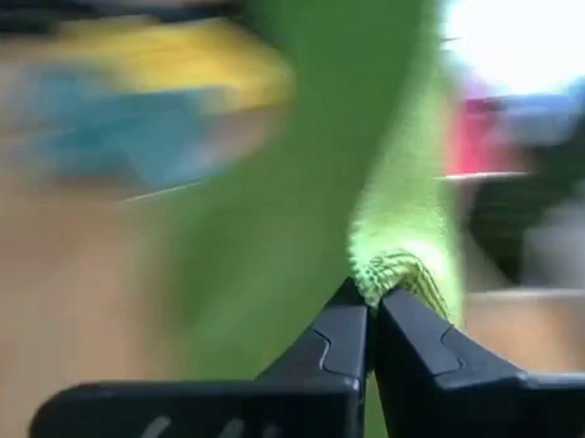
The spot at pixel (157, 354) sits 0.40 m from the camera.
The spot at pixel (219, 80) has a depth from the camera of 0.57 m.
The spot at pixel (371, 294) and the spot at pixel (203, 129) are 0.47 m apart.
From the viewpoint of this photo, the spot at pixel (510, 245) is 0.35 m away.
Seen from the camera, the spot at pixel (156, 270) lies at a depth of 0.44 m.
